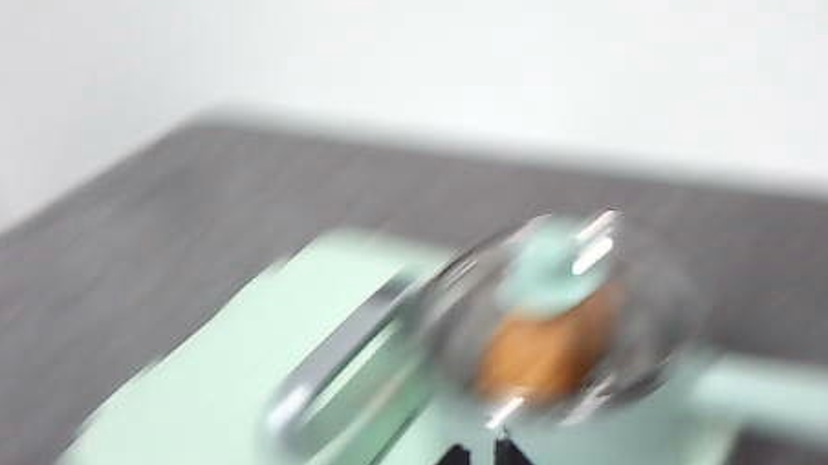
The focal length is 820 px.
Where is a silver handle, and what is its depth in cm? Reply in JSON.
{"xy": [286, 418], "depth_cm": 44.7}
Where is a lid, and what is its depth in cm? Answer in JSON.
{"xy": [566, 312], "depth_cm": 44.2}
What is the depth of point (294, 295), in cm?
58.8
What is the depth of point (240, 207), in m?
0.901
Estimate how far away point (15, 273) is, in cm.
85.1
